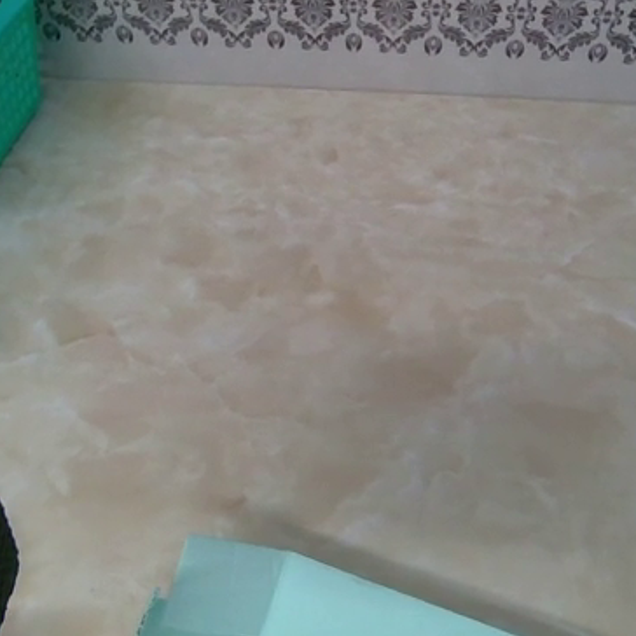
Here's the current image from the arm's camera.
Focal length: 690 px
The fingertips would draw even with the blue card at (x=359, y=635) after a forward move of four inches.
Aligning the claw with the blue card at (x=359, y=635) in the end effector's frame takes zero inches to the right and seven inches down.
